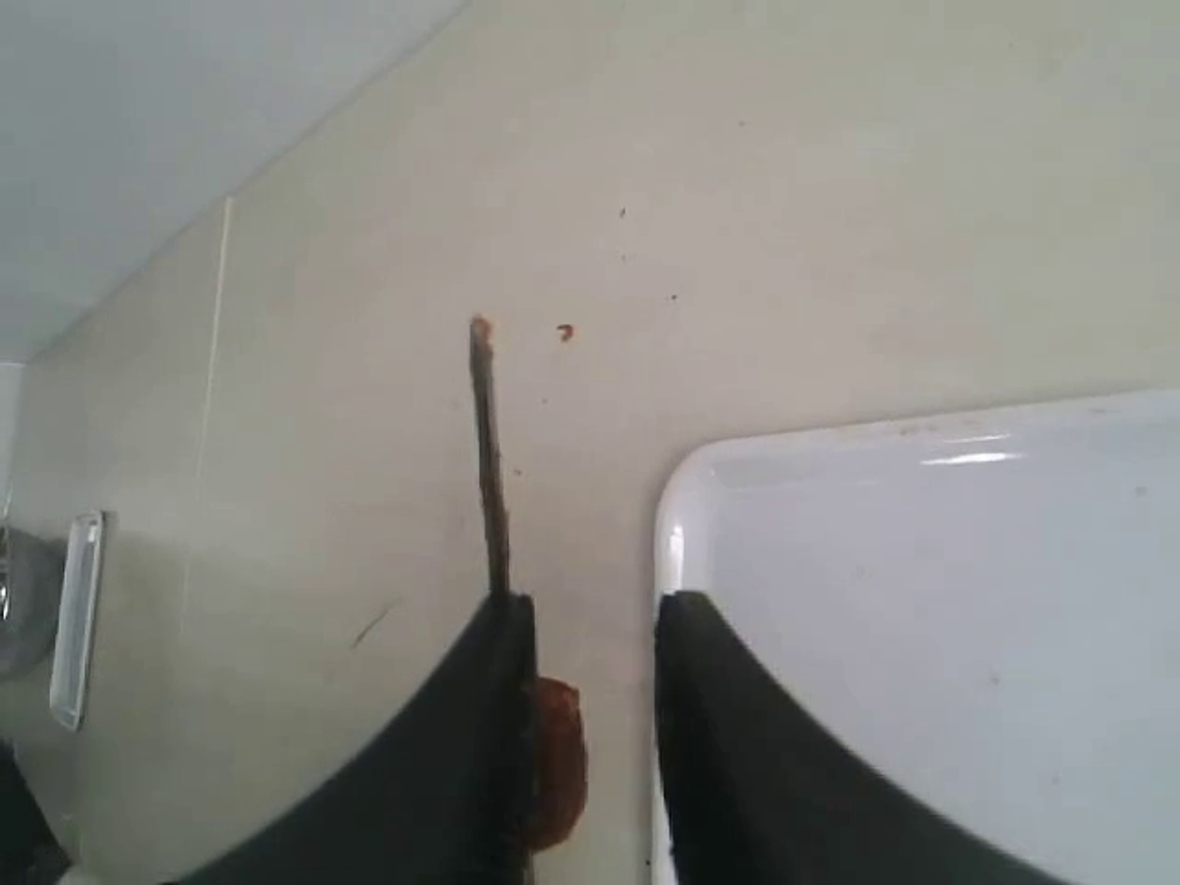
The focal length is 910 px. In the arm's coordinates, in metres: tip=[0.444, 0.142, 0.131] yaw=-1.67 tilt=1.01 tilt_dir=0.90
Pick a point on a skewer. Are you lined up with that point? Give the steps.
Skewer: pixel (493, 480)
Going straight down, the gripper lands at: (1112, 608)
Error right in the image: about -0.275 m
Error up in the image: about 0.034 m
Image right, in the arm's axes = (cos(yaw), sin(yaw)) = (cos(-1.67), sin(-1.67)) = (-0.099, -0.995)
Image up, in the arm's axes = (-sin(yaw), cos(yaw)) = (0.995, -0.099)
Move = error right * image right + error up * image up = -0.275 * (-0.099, -0.995) + 0.034 * (0.995, -0.099) = (0.061, 0.270) m
Goal = tip + move = (0.444, 0.142) + (0.061, 0.270) = (0.505, 0.412) m
Distance to move = sqrt(0.061^2 + 0.270^2) = 0.277 m
Lined up (within 0.02 m)? 0.277 >= 0.02, so no
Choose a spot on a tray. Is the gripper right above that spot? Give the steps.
Tray: pixel (922, 611)
Going straight down, the gripper lands at: (1112, 608)
Error right in the image: about -0.049 m
Error up in the image: about -0.005 m
Image right, in the arm's axes = (cos(yaw), sin(yaw)) = (cos(-1.67), sin(-1.67)) = (-0.099, -0.995)
Image up, in the arm's axes = (-sin(yaw), cos(yaw)) = (0.995, -0.099)
Move = error right * image right + error up * image up = -0.049 * (-0.099, -0.995) + (-0.005) * (0.995, -0.099) = (0.000, 0.049) m
Goal = tip + move = (0.444, 0.142) + (0.000, 0.049) = (0.444, 0.191) m
Distance to move = sqrt(0.000^2 + 0.049^2) = 0.049 m
Lined up (within 0.02 m)? 0.049 >= 0.02, so no
